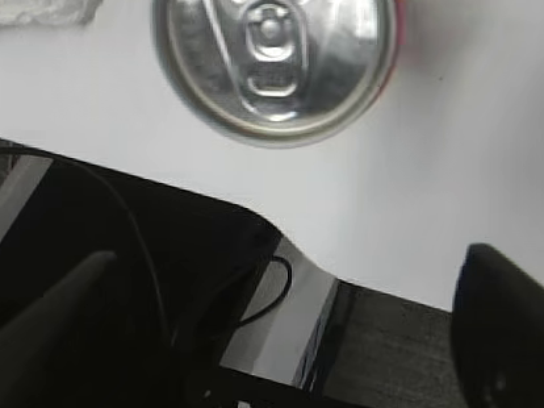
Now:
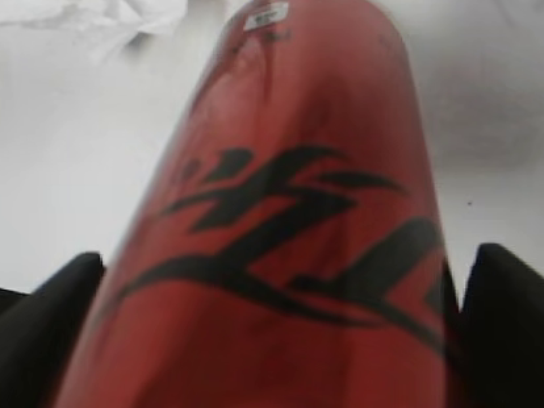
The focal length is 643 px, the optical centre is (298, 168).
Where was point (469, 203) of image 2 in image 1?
[441, 80]
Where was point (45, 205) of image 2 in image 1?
[132, 86]
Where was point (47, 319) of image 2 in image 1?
on the gripper
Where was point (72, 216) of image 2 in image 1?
[151, 95]
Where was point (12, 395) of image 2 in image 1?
on the gripper
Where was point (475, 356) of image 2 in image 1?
on the gripper
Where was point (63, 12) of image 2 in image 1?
out of view
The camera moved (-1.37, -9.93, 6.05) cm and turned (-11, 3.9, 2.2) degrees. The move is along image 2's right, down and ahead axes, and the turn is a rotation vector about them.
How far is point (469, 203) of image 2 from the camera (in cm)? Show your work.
In image 1: (441, 80)
Lens distortion: small
Corrected for the turn = (441, 80) rotated by (11, -3.9, -2.2) degrees = (395, -54)
Disparity in y = -54 - 203 = -257 px
Pixels from centre = -54 - 168 = -222 px
Depth = (focal length * move down - pixels from centre * move ahead) / disparity = (643 * (-9.93) - (-222) * 6.05) / (-257) = (-6384.99 - (-1343.1)) / (-257) = -5041.89 / (-257) = 19.6 cm
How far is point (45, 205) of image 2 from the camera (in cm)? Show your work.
In image 1: (132, 86)
Lens distortion: small
Corrected for the turn = (132, 86) rotated by (11, -3.9, -2.2) degrees = (70, -40)
Disparity in y = -40 - 205 = -245 px
Pixels from centre = -40 - 168 = -208 px
Depth = (focal length * move down - pixels from centre * move ahead) / disparity = (643 * (-9.93) - (-208) * 6.05) / (-245) = (-6384.99 - (-1258.4)) / (-245) = -5126.59 / (-245) = 20.9 cm
